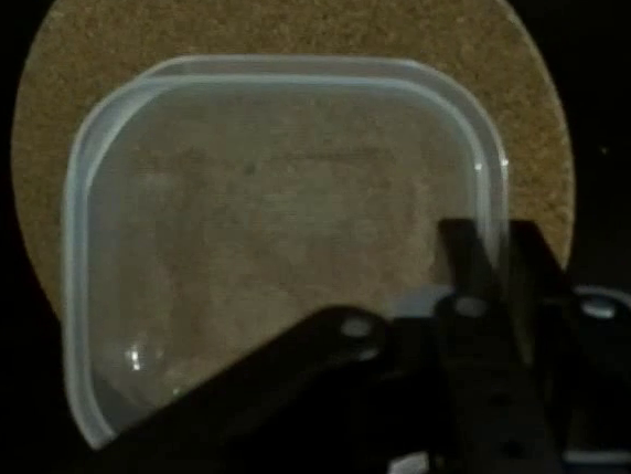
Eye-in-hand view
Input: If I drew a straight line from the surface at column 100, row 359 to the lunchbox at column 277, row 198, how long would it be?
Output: 5.5 centimeters
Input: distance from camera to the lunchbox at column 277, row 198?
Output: 18.7 centimeters
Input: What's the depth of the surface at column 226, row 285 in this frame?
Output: 19.4 centimeters
